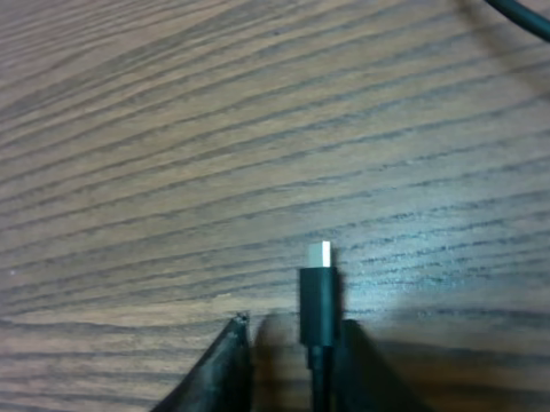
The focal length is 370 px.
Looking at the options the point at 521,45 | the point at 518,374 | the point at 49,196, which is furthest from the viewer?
the point at 49,196

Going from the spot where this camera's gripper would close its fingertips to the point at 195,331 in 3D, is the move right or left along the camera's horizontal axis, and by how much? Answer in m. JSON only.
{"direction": "left", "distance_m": 0.031}

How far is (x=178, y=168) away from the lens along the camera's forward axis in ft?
0.452

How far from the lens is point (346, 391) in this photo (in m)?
0.078

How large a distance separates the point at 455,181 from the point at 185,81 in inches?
4.29

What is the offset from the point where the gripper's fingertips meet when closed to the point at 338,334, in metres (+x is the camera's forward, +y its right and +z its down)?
(0.001, 0.010, -0.001)

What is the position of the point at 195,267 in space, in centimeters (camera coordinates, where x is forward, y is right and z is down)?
(12.2, -2.5, 2.0)

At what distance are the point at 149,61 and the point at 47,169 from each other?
6.2 centimetres

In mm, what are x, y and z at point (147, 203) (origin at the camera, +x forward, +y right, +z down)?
(137, -46, -1)

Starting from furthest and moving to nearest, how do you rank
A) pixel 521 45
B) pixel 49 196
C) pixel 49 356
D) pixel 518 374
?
1. pixel 49 196
2. pixel 49 356
3. pixel 521 45
4. pixel 518 374

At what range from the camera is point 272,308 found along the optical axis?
0.358 ft

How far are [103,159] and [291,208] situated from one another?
0.272ft

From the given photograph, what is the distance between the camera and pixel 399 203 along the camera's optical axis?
0.106 m

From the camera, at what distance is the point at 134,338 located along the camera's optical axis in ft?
0.397

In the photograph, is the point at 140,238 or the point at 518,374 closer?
the point at 518,374

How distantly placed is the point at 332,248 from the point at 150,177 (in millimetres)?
74

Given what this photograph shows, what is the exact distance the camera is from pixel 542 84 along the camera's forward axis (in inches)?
4.06

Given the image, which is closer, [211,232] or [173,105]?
[211,232]

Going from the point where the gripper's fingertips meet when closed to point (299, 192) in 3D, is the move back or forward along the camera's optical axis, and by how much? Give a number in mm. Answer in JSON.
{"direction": "forward", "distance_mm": 24}

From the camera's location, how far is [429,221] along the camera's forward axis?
102 mm

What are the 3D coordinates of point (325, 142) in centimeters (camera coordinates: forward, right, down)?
(12.1, 1.7, -2.1)

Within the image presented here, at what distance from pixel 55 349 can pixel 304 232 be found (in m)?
0.093

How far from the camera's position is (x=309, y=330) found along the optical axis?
0.095m

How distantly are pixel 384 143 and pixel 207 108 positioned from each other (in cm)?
6.8

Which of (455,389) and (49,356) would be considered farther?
(49,356)

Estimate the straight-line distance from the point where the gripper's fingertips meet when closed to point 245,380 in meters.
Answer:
0.021

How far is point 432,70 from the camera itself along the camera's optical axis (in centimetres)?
11.7
